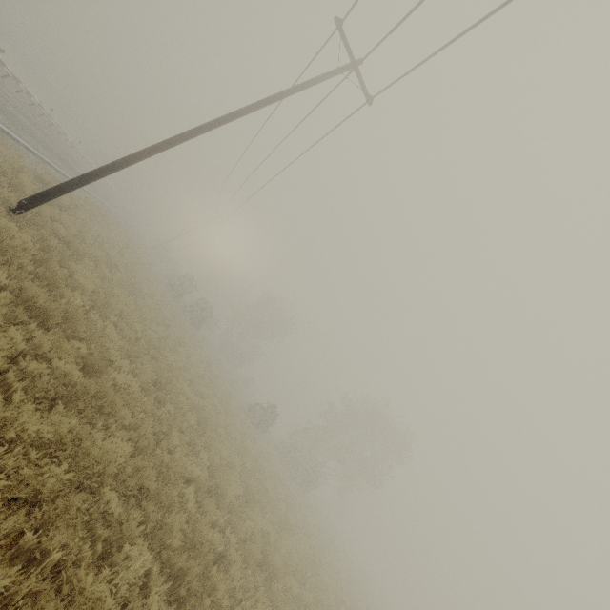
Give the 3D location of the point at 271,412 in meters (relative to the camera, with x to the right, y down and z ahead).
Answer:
(-3.18, 10.09, 28.70)

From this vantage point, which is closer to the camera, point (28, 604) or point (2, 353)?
point (28, 604)

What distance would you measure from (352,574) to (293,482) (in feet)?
26.7

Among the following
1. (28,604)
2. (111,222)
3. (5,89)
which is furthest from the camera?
(111,222)

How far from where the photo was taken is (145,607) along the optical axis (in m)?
4.11

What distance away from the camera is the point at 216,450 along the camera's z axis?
12109 mm

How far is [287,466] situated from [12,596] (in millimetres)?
32778

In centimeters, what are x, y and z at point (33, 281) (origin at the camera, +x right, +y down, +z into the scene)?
(-641, -55, 721)

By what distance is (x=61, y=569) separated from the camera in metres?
3.56

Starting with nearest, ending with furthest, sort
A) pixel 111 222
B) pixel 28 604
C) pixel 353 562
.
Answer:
pixel 28 604 → pixel 111 222 → pixel 353 562

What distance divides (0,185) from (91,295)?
3723 millimetres

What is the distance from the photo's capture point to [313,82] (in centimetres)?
1053

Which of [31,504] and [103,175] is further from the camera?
[103,175]

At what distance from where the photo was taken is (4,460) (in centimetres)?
371

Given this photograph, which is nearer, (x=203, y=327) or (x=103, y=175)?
(x=103, y=175)

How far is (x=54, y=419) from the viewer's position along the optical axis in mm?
4586

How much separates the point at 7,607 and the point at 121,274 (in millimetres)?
14004

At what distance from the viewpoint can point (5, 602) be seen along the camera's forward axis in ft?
9.11

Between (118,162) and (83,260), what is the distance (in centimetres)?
381

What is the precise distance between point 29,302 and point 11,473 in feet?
12.6

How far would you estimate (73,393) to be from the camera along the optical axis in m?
5.30

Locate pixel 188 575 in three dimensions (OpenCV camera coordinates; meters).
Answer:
(-1.91, 4.43, 5.00)
